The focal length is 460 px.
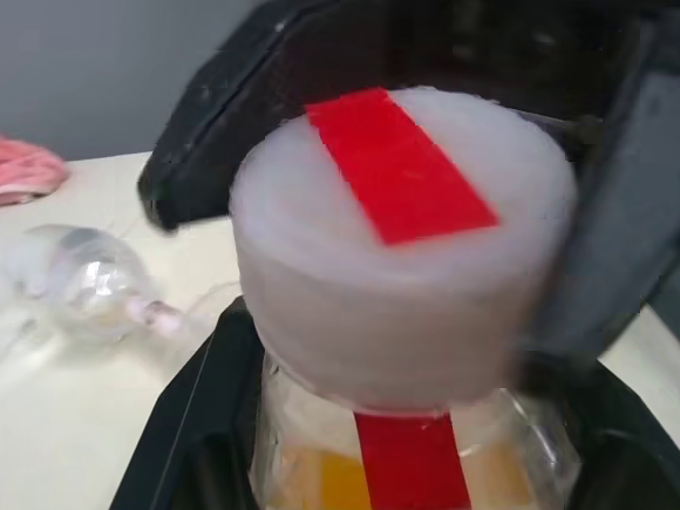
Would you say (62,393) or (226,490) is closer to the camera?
(226,490)

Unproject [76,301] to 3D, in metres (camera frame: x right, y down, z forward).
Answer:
(-0.157, 0.028, 0.278)

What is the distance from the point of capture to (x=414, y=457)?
0.063 meters

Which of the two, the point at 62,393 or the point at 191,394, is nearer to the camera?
the point at 191,394

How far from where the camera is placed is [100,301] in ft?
0.920

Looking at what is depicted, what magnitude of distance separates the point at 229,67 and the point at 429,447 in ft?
0.191

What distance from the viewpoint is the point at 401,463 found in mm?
63

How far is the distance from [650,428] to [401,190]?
4.8cm

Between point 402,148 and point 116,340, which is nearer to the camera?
point 402,148

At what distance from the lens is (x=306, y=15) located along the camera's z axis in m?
0.067

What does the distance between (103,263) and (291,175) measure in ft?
0.867

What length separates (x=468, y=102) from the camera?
6.9 cm

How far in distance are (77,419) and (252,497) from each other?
0.229m

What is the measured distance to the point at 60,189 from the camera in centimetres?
58.6

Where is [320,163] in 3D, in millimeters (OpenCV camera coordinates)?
(-2, -12, 61)

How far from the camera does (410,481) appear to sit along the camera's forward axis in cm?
6.3

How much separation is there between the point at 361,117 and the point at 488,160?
1.9 cm

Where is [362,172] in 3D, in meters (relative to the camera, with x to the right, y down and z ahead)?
(0.003, -0.010, 0.058)

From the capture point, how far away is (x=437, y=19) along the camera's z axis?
8.7 centimetres

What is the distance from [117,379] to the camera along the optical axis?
0.267 m
